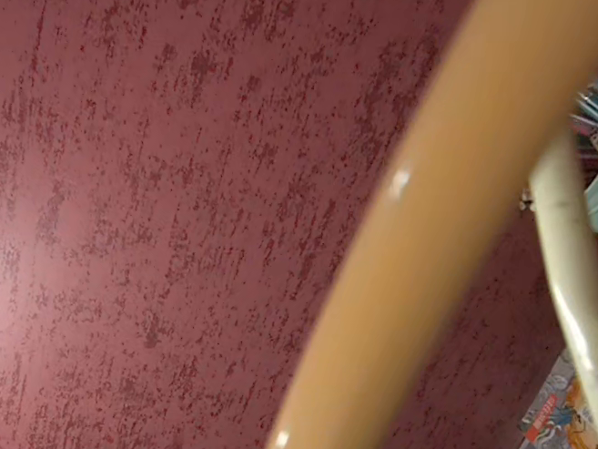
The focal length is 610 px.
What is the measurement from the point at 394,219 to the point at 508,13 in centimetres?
1.6

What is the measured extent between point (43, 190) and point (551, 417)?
59.8cm

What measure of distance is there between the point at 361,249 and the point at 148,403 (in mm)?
722

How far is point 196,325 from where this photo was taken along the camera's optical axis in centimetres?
70.0

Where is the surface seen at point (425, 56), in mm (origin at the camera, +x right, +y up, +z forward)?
(116, 146, 648)

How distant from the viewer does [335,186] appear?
673 millimetres

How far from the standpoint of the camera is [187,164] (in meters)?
0.644

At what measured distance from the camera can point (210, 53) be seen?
618mm

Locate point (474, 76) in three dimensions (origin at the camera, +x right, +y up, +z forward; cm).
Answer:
(1.3, 1.0, 5.2)

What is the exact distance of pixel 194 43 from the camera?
24.11 inches

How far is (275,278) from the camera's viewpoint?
0.695 meters

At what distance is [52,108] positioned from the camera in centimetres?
60.9

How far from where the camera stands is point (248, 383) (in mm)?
732

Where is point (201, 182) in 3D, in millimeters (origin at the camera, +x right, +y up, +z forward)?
(-107, 39, 652)

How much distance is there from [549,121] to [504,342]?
0.753 meters

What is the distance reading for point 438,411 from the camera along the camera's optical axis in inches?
30.58
